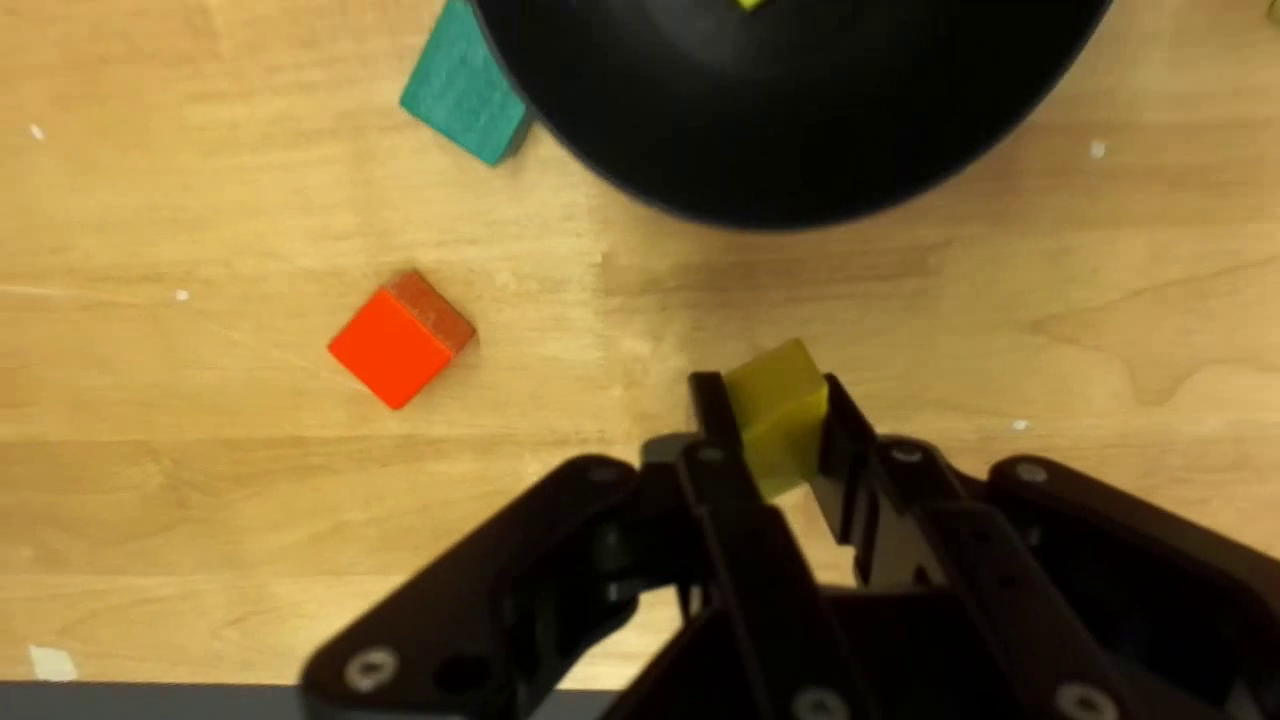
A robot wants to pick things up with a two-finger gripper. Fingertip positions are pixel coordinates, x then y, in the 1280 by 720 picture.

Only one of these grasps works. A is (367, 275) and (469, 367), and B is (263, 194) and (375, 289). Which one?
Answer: A

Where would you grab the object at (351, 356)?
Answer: [[321, 306], [500, 357]]

